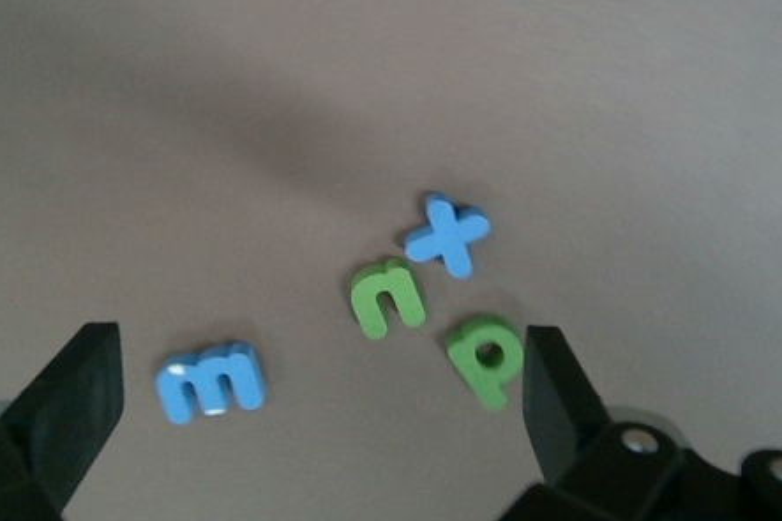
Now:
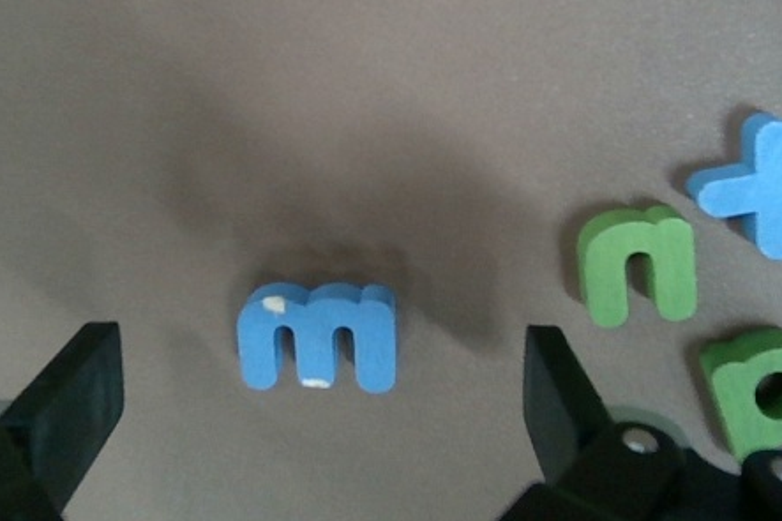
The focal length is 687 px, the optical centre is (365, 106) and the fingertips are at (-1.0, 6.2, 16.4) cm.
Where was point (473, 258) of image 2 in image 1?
[292, 315]
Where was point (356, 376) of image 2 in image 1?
[238, 402]
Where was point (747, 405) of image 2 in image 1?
[474, 364]
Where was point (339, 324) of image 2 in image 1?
[219, 372]
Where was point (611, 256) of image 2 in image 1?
[367, 298]
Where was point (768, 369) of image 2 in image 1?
[478, 342]
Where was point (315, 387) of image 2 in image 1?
[215, 414]
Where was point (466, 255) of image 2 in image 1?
[287, 313]
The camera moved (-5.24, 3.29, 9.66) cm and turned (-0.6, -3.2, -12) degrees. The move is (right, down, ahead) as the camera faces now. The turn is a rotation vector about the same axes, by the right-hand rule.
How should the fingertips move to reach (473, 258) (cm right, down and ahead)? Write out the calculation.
Same point in image 1: (292, 315)
Lens distortion: small
Corrected for the turn = (292, 315) rotated by (0.6, 3.2, 12) degrees = (290, 290)
Shift in x = 290 - 473 = -183 px
Pixels from centre = 290 - 365 = -75 px
Depth = (focal length * move right - pixels from centre * move ahead) / shift = (687 * (-5.24) - (-75) * 9.66) / (-183) = (-3599.88 - (-724.5)) / (-183) = -2875.38 / (-183) = 15.7 cm
Right of the camera = (x - centre x) * depth / focal length = (473 - 365) * 15.7 / 687 = 2.5 cm
Down from the camera = (y - centre y) * depth / focal length = (258 - 106) * 15.7 / 687 = 3.5 cm
From the fingertips = (right, down, depth) - fingertips = (2.5, 3.5, 15.7) - (-1.0, 6.2, 16.4) = (3.5, -2.7, -0.7) cm
Between the fingers? no
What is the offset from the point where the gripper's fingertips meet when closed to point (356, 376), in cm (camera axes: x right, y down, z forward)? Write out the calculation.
Same point in image 1: (238, 402)
Lens distortion: small
Corrected for the turn = (238, 402) rotated by (0.6, 3.2, 12) degrees = (221, 362)
Shift in x = 221 - 356 = -135 px
Pixels from centre = 221 - 365 = -144 px
Depth = (focal length * move right - pixels from centre * move ahead) / shift = (687 * (-5.24) - (-144) * 9.66) / (-135) = (-3599.88 - (-1391.04)) / (-135) = -2208.84 / (-135) = 16.4 cm
Right of the camera = (x - centre x) * depth / focal length = (356 - 365) * 16.4 / 687 = -0.2 cm
Down from the camera = (y - centre y) * depth / focal length = (376 - 106) * 16.4 / 687 = 6.4 cm
From the fingertips = (right, down, depth) - fingertips = (-0.2, 6.4, 16.4) - (-1.0, 6.2, 16.4) = (0.8, 0.2, 0.0) cm
Between the fingers? yes
